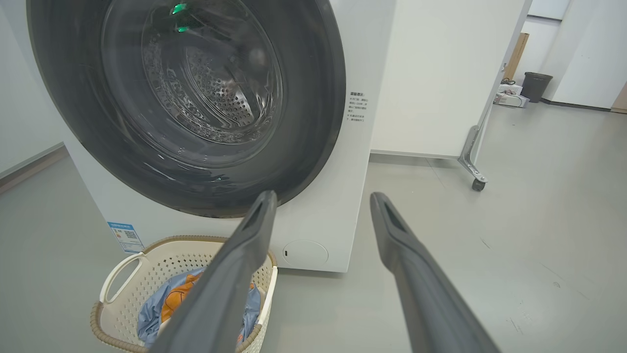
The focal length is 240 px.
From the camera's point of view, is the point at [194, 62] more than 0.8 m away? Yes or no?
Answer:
no
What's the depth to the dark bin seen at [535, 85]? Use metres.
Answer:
approx. 2.141 m
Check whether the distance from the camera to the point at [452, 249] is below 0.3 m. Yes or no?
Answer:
no
